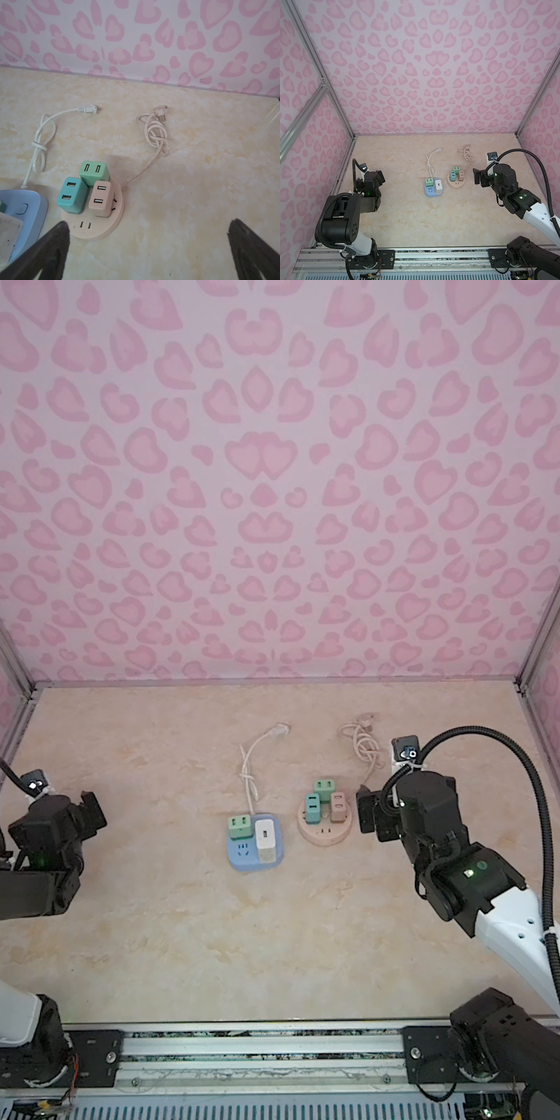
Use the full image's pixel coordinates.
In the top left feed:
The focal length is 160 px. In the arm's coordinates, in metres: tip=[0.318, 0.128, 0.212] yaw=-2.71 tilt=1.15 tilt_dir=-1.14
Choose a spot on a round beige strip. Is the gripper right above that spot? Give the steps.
Round beige strip: at (94, 230)
Spot straight below the gripper: (145, 260)
Offset right in the image: about -0.079 m
Offset up in the image: about 0.032 m
Image right, in the arm's axes = (cos(yaw), sin(yaw)) = (cos(-2.71), sin(-2.71)) = (-0.908, -0.418)
Image up, in the arm's axes = (-sin(yaw), cos(yaw)) = (0.418, -0.908)
Move = offset right * image right + offset up * image up = -0.079 * (-0.908, -0.418) + 0.032 * (0.418, -0.908) = (0.085, 0.004) m
Target = tip + move = (0.318, 0.128) + (0.085, 0.004) = (0.403, 0.132) m
Length of the move = sqrt(0.085^2 + 0.004^2) = 0.085 m
Lined up (within 0.02 m)? 0.085 >= 0.02, so no
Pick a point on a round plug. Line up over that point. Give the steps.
Round plug: at (160, 109)
Spot straight below the gripper: (145, 260)
Offset right in the image: about 0.034 m
Offset up in the image: about 0.278 m
Image right, in the arm's axes = (cos(yaw), sin(yaw)) = (cos(-2.71), sin(-2.71)) = (-0.908, -0.418)
Image up, in the arm's axes = (-sin(yaw), cos(yaw)) = (0.418, -0.908)
Move = offset right * image right + offset up * image up = 0.034 * (-0.908, -0.418) + 0.278 * (0.418, -0.908) = (0.085, -0.267) m
Target = tip + move = (0.318, 0.128) + (0.085, -0.267) = (0.403, -0.139) m
Length of the move = sqrt(0.085^2 + (-0.267)^2) = 0.280 m
Lined up to begin with (within 0.02 m)? 0.280 >= 0.02, so no
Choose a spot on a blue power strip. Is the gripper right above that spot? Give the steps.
Blue power strip: at (28, 208)
Spot straight below the gripper: (145, 260)
Offset right in the image: about -0.194 m
Offset up in the image: about 0.063 m
Image right, in the arm's axes = (cos(yaw), sin(yaw)) = (cos(-2.71), sin(-2.71)) = (-0.908, -0.418)
Image up, in the arm's axes = (-sin(yaw), cos(yaw)) = (0.418, -0.908)
Move = offset right * image right + offset up * image up = -0.194 * (-0.908, -0.418) + 0.063 * (0.418, -0.908) = (0.202, 0.024) m
Target = tip + move = (0.318, 0.128) + (0.202, 0.024) = (0.520, 0.152) m
Length of the move = sqrt(0.202^2 + 0.024^2) = 0.203 m
Lined up (within 0.02 m)? 0.203 >= 0.02, so no
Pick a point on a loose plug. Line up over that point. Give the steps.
Loose plug: at (88, 108)
Spot straight below the gripper: (145, 260)
Offset right in the image: about -0.151 m
Offset up in the image: about 0.295 m
Image right, in the arm's axes = (cos(yaw), sin(yaw)) = (cos(-2.71), sin(-2.71)) = (-0.908, -0.418)
Image up, in the arm's axes = (-sin(yaw), cos(yaw)) = (0.418, -0.908)
Move = offset right * image right + offset up * image up = -0.151 * (-0.908, -0.418) + 0.295 * (0.418, -0.908) = (0.260, -0.205) m
Target = tip + move = (0.318, 0.128) + (0.260, -0.205) = (0.578, -0.077) m
Length of the move = sqrt(0.260^2 + (-0.205)^2) = 0.331 m
Lined up to begin with (within 0.02 m)? 0.331 >= 0.02, so no
